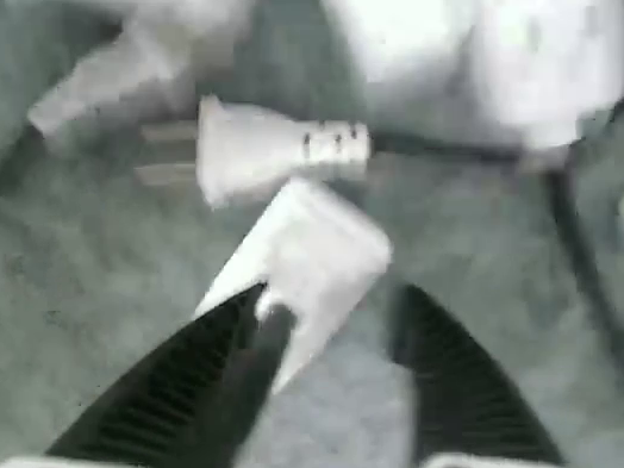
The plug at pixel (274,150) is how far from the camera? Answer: 13 centimetres
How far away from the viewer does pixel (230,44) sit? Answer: 14 centimetres
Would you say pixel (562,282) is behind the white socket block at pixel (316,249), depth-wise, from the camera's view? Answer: Yes
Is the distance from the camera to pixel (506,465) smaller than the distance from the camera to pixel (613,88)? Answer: Yes
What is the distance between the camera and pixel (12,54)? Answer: 14 centimetres
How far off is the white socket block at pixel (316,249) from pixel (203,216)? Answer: 4 centimetres
